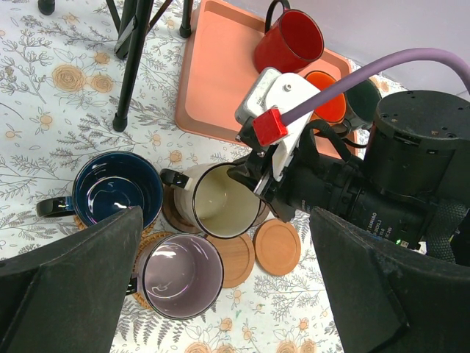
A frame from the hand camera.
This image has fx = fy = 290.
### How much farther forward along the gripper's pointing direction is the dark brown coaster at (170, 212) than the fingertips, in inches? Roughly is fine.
Around 5 in to go.

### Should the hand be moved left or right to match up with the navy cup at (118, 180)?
I'm going with left.

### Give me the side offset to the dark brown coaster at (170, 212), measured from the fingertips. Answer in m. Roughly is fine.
It's 0.08 m to the left.

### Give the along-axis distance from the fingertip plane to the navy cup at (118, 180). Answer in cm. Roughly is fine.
Around 15 cm forward.

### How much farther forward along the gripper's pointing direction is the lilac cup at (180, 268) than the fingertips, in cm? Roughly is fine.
About 7 cm.

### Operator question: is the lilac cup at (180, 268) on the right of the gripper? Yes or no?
no

